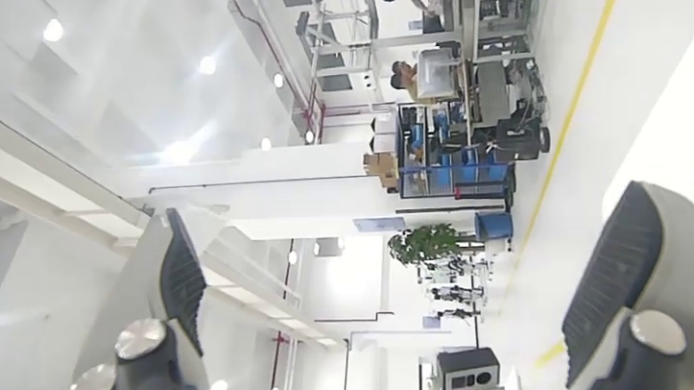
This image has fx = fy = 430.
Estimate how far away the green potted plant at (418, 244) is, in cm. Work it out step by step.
Real size ≈ 105.3 cm
Edge pixels: (389, 248), (458, 240)
Size in the image = √((458 − 389)² + (248 − 240)²) = 69 px
Depth = focal length × real size ÷ size in the image = 430 × 105.3 ÷ 69 = 656.2 cm
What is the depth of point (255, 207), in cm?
626.4
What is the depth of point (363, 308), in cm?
789.4
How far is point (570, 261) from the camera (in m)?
3.53
